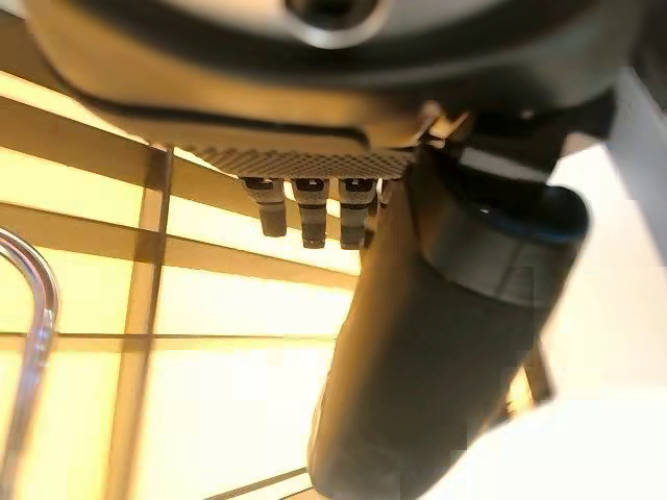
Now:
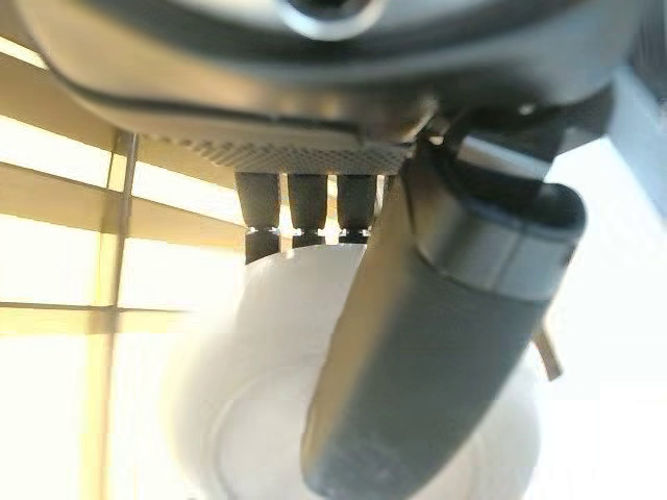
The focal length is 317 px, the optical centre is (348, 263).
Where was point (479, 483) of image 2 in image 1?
out of view
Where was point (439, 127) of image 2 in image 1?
on the gripper
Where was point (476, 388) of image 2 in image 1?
on the gripper
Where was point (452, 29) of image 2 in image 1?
on the gripper
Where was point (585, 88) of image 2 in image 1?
on the gripper
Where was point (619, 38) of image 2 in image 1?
on the gripper
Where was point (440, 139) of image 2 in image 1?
on the gripper
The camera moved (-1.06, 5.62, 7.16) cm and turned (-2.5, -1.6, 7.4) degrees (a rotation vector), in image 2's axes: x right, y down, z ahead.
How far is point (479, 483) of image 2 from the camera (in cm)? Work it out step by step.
Same point in image 1: out of view, so can't triangulate
Estimated depth ≈ 12.5 cm
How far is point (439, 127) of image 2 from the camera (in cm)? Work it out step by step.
Same point in image 1: it moves with the camera, so can't triangulate
Estimated depth ≈ 5.6 cm
